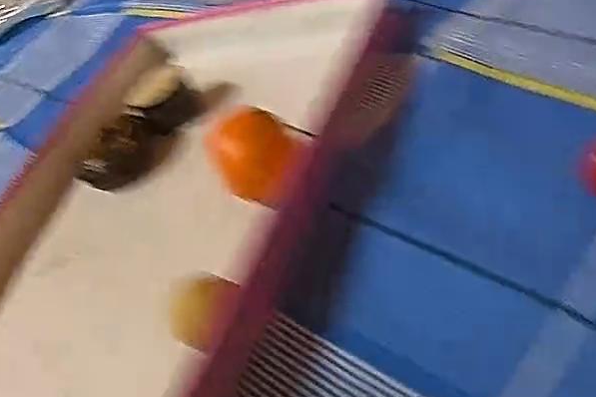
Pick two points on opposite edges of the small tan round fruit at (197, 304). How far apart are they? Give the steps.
Actual size ≈ 2.7 cm
Opposite edges: (180, 341), (212, 276)
Size in pixels = √((212 - 180)² + (341 - 276)²) = 72 px
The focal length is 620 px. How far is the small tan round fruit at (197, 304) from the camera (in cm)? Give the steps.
Depth = focal length · actual size / size in pixels = 620 · 2.7 / 72 = 23.2 cm
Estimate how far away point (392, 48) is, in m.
0.33
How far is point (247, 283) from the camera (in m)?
0.21
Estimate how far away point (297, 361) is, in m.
0.22
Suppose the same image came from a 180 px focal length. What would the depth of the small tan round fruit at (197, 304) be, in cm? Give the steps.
Depth = focal length · actual size / size in pixels = 180 · 2.7 / 72 = 6.8 cm
